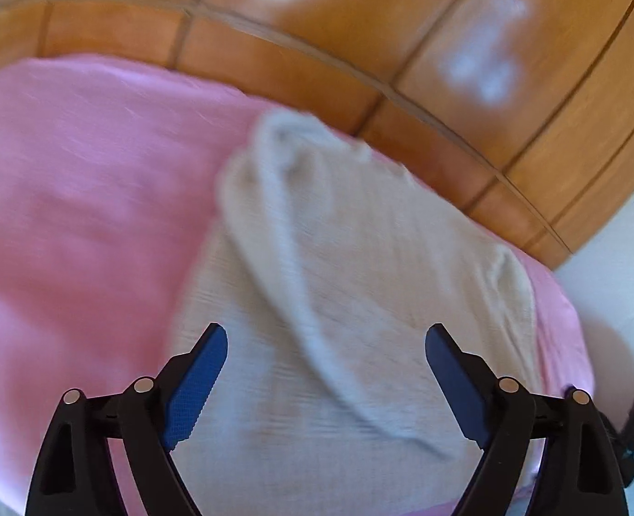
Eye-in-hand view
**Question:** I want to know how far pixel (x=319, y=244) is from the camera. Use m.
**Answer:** 0.281m

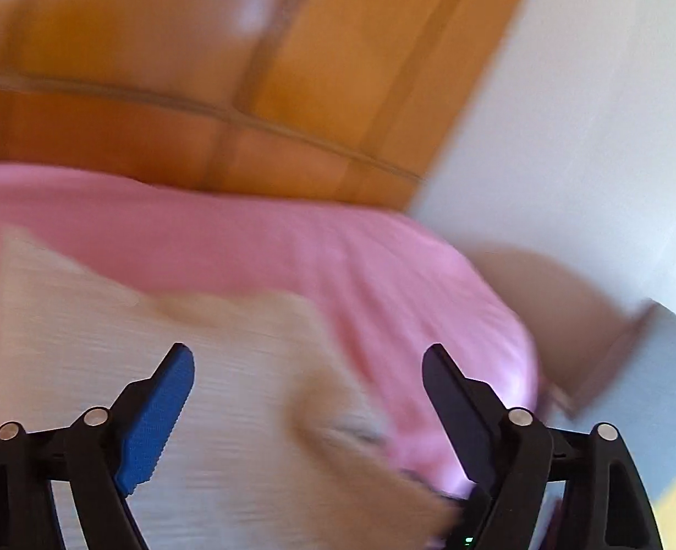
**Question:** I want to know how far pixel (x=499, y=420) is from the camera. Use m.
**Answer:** 0.077m

